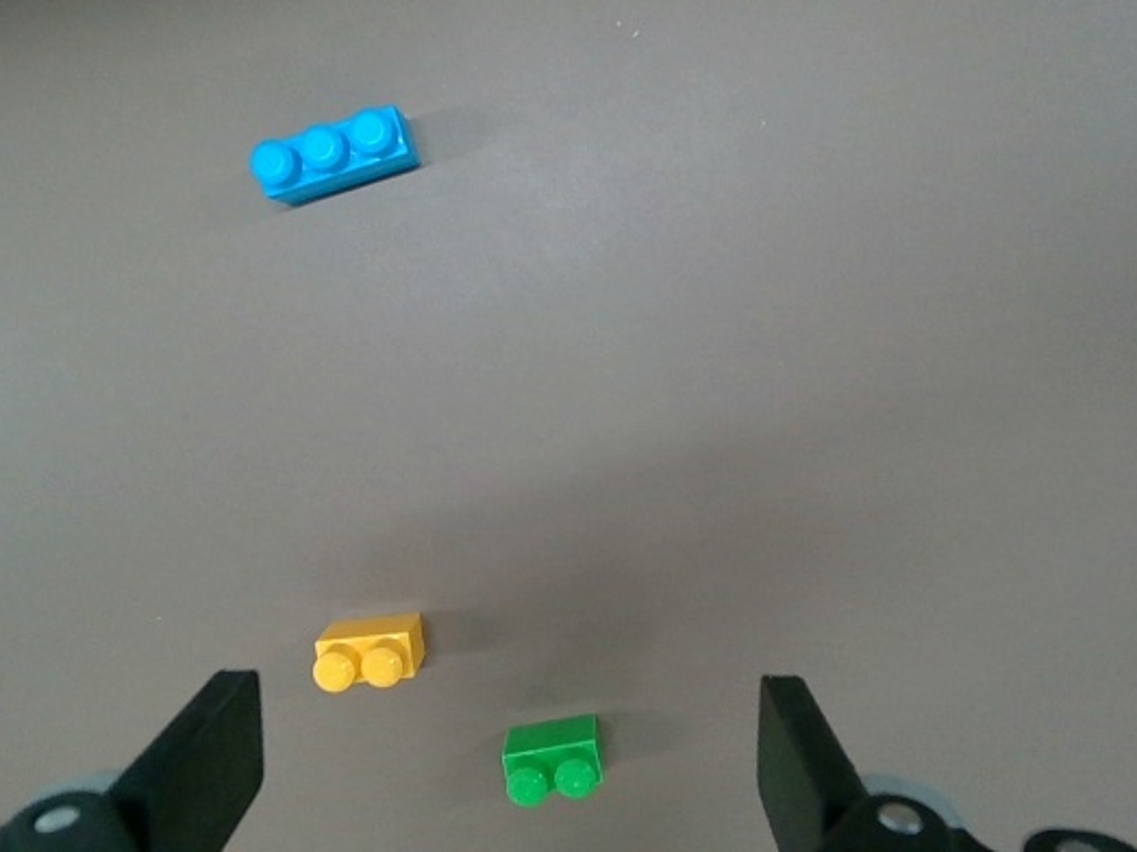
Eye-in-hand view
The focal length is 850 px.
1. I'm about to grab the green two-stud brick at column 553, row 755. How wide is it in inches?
2.5 inches.
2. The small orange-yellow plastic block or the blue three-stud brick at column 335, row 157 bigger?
The blue three-stud brick.
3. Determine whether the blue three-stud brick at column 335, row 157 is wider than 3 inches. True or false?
False.
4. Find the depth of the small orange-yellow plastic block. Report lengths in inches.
20.9 inches.
